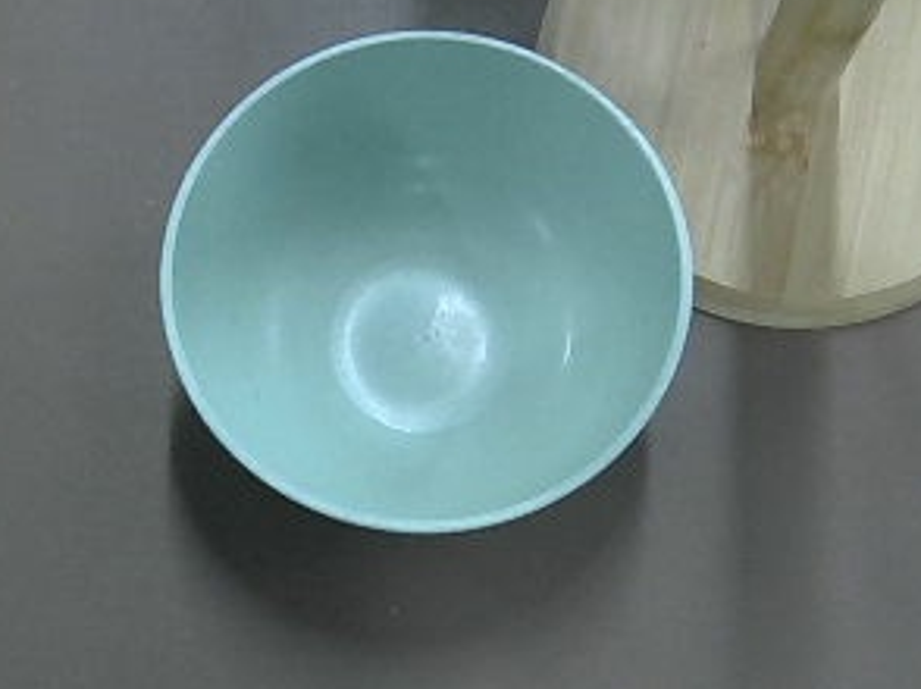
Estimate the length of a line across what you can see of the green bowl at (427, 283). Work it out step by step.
Real size ≈ 13.4 cm
Edge pixels: (161, 281), (690, 281)
Size in pixels = 690 - 161 = 529 px
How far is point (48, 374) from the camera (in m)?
0.424
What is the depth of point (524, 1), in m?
0.442
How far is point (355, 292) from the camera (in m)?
0.415
